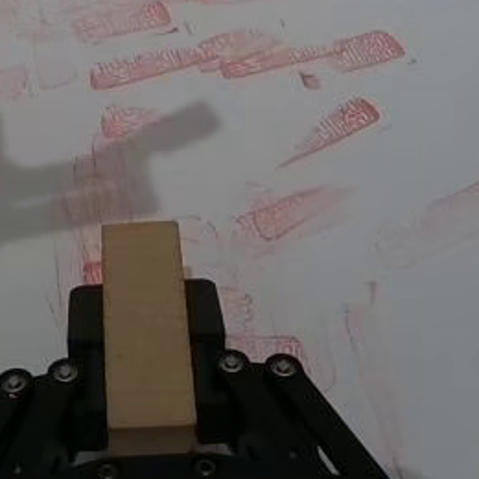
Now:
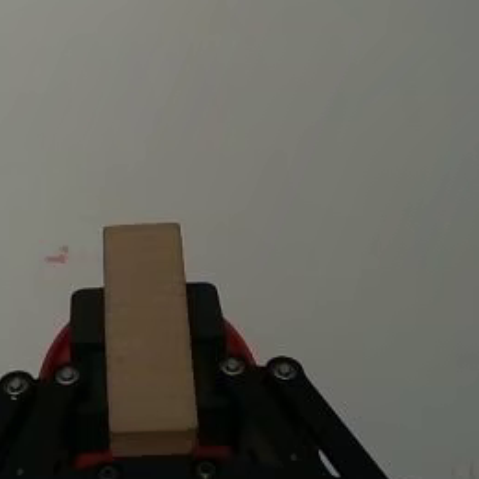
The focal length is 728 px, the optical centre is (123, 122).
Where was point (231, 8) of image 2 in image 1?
out of view
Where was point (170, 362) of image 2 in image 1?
moved
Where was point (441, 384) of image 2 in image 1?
out of view
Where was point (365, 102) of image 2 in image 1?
out of view
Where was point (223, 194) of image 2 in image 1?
out of view
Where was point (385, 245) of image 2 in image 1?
out of view
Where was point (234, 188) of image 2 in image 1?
out of view
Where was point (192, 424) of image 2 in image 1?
on the gripper
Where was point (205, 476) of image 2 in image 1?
on the gripper
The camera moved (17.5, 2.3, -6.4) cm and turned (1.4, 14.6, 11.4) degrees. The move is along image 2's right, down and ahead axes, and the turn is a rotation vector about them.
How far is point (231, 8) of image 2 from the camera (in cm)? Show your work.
Same point in image 1: out of view, so can't triangulate
Depth: about 30.9 cm
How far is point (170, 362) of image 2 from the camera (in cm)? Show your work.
Same point in image 1: it moved, so can't triangulate
Depth: about 14.2 cm
